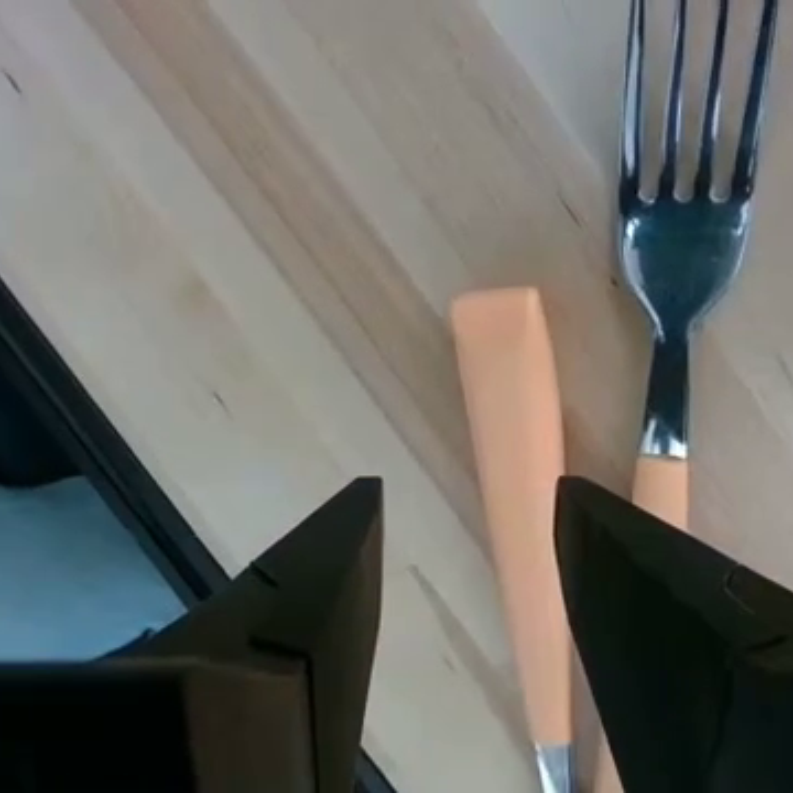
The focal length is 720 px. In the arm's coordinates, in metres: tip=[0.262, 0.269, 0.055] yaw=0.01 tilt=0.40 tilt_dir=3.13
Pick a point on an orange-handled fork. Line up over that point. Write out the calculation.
Orange-handled fork: at (666, 331)
Spot straight below the gripper: (559, 412)
Error right in the image ≈ 0.019 m
Error up in the image ≈ 0.018 m
Image right, in the arm's axes = (cos(yaw), sin(yaw)) = (cos(0.01), sin(0.01)) = (1.000, 0.010)
Image up, in the arm's axes = (-sin(yaw), cos(yaw)) = (-0.010, 1.000)
Move = error right * image right + error up * image up = 0.019 * (1.000, 0.010) + 0.018 * (-0.010, 1.000) = (0.019, 0.018) m
Goal = tip + move = (0.262, 0.269) + (0.019, 0.018) = (0.281, 0.287) m
Length of the move = sqrt(0.019^2 + 0.018^2) = 0.026 m
Lined up before moving (within 0.02 m)? 0.026 >= 0.02, so no
